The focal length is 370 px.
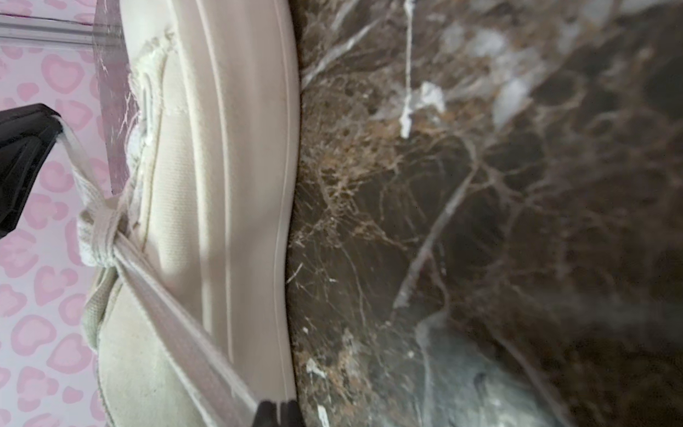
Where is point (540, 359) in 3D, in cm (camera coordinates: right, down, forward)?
(4.0, 2.9, 8.6)

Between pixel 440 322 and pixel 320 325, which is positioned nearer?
pixel 440 322

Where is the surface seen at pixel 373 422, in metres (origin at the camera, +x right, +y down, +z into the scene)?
(0.010, 0.067, 0.130)

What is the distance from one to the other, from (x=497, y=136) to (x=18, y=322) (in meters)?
0.835

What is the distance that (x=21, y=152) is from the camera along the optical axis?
17.7 cm

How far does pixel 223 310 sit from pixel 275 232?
3.5 centimetres

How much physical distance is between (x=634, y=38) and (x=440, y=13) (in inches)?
1.50

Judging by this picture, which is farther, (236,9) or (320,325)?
(320,325)

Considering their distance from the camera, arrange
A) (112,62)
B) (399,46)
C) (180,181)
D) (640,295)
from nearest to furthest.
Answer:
(640,295) < (399,46) < (180,181) < (112,62)

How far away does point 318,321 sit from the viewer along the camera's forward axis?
5.80 inches

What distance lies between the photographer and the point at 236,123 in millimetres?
124

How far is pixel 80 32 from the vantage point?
632 millimetres

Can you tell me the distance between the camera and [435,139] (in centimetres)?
9.7

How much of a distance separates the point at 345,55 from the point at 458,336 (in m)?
0.082

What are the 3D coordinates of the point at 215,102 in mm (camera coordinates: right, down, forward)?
(-43, -35, 119)

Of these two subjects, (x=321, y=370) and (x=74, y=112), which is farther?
(x=74, y=112)

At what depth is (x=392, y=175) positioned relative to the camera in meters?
0.109

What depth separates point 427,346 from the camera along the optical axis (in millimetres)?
108

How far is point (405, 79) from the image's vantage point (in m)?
0.102

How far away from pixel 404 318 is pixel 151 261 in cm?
9.0

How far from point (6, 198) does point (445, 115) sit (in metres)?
0.237

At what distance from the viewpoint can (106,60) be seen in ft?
1.639

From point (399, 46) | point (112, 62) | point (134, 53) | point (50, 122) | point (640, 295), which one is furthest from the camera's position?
point (112, 62)
